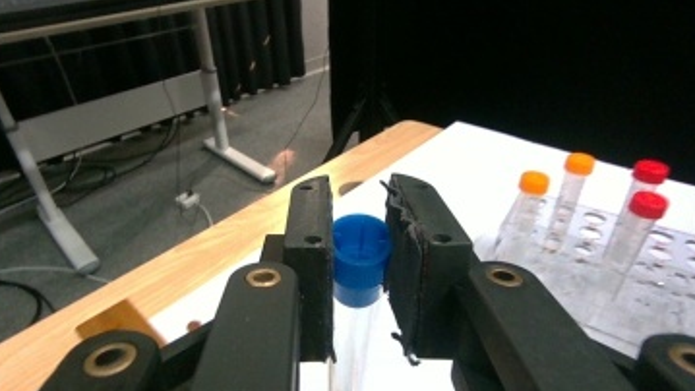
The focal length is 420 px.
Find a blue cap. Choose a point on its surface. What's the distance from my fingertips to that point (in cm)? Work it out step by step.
Where the fingertips would meet: at (355, 226), depth ≈ 11.4 cm
Blue cap: at (361, 231), depth ≈ 9.7 cm
Forward = object depth - fingertip depth = 9.7 - 11.4 = -1.7 cm
Right of the fingertips ≈ 0.0 cm
Down from the fingertips ≈ 0.0 cm
Distance = sqrt(forward^2 + right^2 + down^2) = sqrt((-1.7)^2 + 0.0^2 + 0.0^2) = 1.7 cm
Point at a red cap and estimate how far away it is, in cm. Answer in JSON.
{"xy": [649, 202], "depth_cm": 28.5}
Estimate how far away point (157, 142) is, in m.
2.107
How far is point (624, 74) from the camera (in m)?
0.940
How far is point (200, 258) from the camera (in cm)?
47.4
